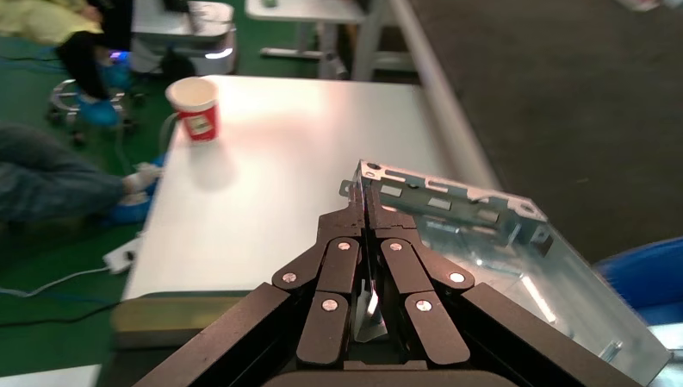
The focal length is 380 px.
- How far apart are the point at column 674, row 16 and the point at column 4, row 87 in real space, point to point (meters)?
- approx. 2.978 meters
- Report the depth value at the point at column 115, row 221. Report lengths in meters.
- approx. 1.527 meters
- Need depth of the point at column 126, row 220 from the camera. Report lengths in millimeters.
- approx. 1513 millimeters
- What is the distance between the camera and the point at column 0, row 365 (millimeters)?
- approx. 1186 millimeters
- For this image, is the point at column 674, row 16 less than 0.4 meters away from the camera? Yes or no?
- no
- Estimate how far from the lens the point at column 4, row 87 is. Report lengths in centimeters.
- approx. 214.9 centimeters
